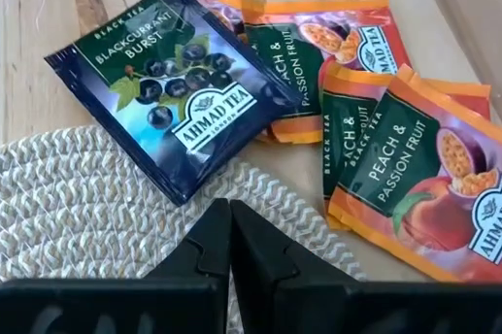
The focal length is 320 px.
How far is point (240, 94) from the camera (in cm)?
11.6
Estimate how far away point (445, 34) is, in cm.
14.9
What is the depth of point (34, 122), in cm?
12.0
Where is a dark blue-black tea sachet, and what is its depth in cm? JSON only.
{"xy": [178, 87], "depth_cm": 11.5}
